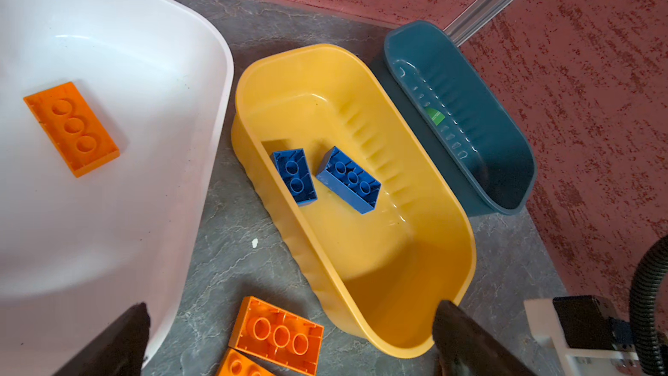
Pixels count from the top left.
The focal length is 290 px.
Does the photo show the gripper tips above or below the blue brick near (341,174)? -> The gripper tips appear below the blue brick near (341,174) in the photo.
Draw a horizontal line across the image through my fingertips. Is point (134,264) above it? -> Yes.
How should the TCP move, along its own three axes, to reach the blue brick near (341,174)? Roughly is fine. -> Shift 53 mm to the right, 58 mm down and 186 mm forward.
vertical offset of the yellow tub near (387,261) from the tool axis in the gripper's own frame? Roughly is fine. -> You'd move 138 mm down.
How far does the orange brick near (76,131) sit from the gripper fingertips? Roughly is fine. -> 204 mm away.
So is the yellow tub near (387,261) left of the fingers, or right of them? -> Right for the yellow tub near (387,261).
